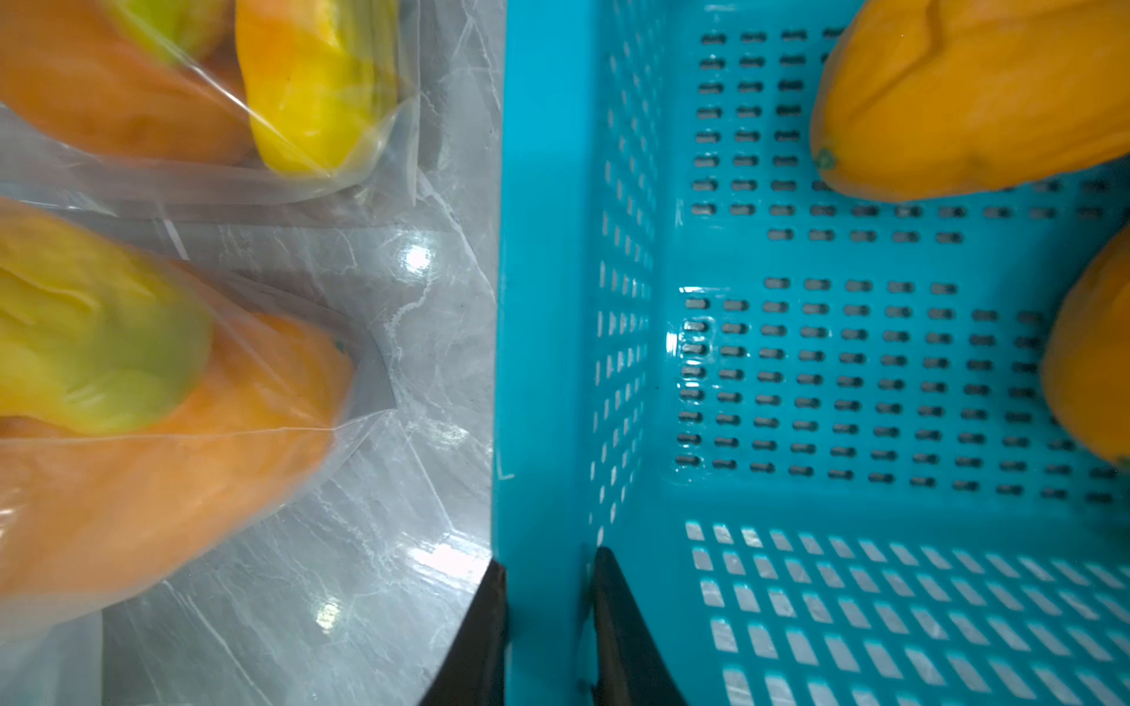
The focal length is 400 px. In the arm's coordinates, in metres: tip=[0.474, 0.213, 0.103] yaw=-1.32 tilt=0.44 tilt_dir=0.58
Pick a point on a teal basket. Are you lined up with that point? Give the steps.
Teal basket: at (549, 305)
Spot straight below the gripper: (555, 570)
Gap right in the picture ≈ 0.002 m
Gap up in the picture ≈ 0.058 m
Picture right, in the arm's axes = (cos(yaw), sin(yaw)) = (cos(-1.32), sin(-1.32)) = (0.248, -0.969)
Picture up, in the arm's axes = (-sin(yaw), cos(yaw)) = (0.969, 0.248)
Move = gap right × picture right + gap up × picture up = 0.002 × (0.248, -0.969) + 0.058 × (0.969, 0.248) = (0.057, 0.012) m
Target = tip + move = (0.474, 0.213) + (0.057, 0.012) = (0.531, 0.225) m
Distance to move = √(0.057² + 0.012²) = 0.058 m
Lined up (within 0.02 m)? 0.058 ≥ 0.02, so no
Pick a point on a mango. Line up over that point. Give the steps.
Mango: at (979, 91)
Spot straight below the gripper: (555, 570)
Gap right in the picture ≈ 0.103 m
Gap up in the picture ≈ 0.111 m
Picture right, in the arm's axes = (cos(yaw), sin(yaw)) = (cos(-1.32), sin(-1.32)) = (0.248, -0.969)
Picture up, in the arm's axes = (-sin(yaw), cos(yaw)) = (0.969, 0.248)
Move = gap right × picture right + gap up × picture up = 0.103 × (0.248, -0.969) + 0.111 × (0.969, 0.248) = (0.133, -0.072) m
Target = tip + move = (0.474, 0.213) + (0.133, -0.072) = (0.607, 0.141) m
Distance to move = √(0.133² + (-0.072)²) = 0.151 m
Lined up before the move (within 0.02 m)? 0.151 ≥ 0.02, so no
